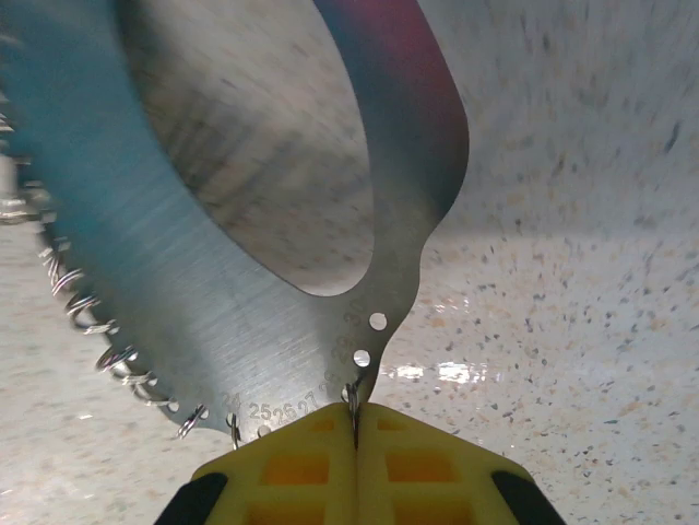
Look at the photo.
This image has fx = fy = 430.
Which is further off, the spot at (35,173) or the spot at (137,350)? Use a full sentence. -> Seen from the camera, of the spot at (35,173) and the spot at (137,350) the further one is the spot at (137,350).
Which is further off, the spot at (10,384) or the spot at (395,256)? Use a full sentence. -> Seen from the camera, of the spot at (10,384) and the spot at (395,256) the further one is the spot at (10,384).
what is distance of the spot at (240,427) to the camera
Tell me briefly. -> The spot at (240,427) is at a depth of 15.1 centimeters.
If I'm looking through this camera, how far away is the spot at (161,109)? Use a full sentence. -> The image puts the spot at (161,109) at a depth of 13.2 centimeters.
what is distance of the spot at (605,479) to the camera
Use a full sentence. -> The range from the camera to the spot at (605,479) is 16.2 centimeters.
